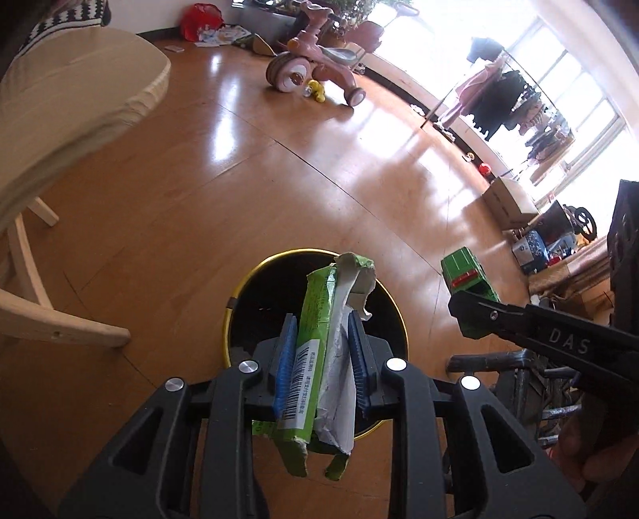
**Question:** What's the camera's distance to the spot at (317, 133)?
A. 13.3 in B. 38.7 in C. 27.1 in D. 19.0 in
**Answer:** B.

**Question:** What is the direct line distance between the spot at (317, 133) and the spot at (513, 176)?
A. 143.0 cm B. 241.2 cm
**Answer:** B.

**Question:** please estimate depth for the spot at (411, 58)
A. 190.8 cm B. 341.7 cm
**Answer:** A.

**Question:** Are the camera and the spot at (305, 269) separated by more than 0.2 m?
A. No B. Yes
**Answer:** B.

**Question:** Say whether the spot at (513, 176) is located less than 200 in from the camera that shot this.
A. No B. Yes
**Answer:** B.

